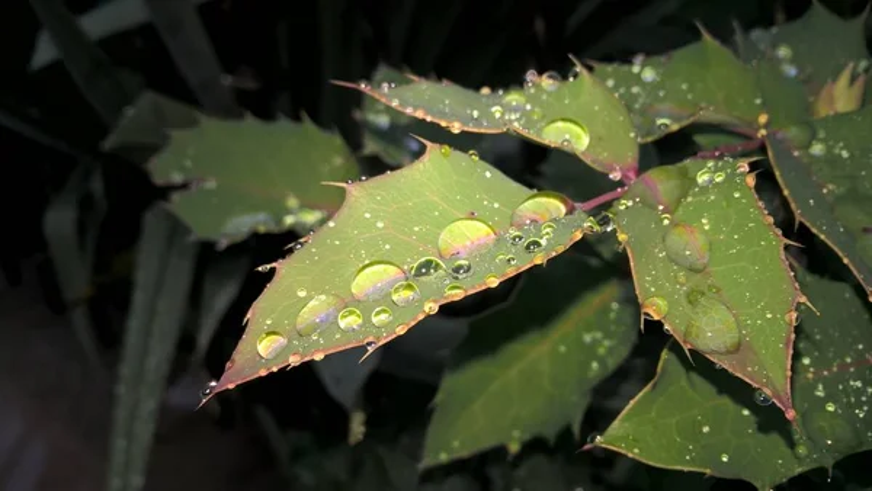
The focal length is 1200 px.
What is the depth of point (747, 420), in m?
0.150
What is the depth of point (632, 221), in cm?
14.2
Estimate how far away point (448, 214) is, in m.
0.138
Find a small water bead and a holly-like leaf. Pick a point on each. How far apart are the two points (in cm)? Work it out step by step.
Small water bead: at (541, 208), depth ~ 14.4 cm
Holly-like leaf: at (398, 260), depth ~ 13.3 cm
Offset across the image ~ 1.8 cm
Depth offset = 14.4 - 13.3 = 1.1 cm
Distance = sqrt(offset across the image**2 + depth offset**2) = sqrt(1.8**2 + 1.1**2) = 2.1 cm
